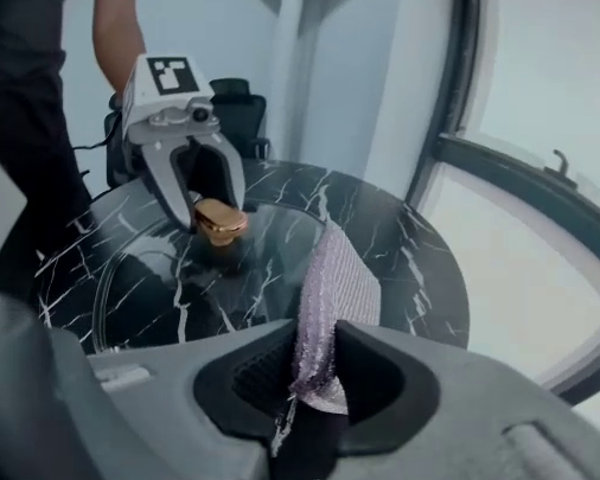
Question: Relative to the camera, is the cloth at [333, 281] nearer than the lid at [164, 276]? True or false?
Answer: true

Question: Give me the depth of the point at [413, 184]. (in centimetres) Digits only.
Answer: 61

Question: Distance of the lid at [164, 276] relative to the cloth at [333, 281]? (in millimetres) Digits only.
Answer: 185

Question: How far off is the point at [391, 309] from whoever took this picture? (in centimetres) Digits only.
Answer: 17

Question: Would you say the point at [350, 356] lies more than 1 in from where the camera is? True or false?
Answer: true

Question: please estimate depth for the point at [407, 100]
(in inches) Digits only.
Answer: 16

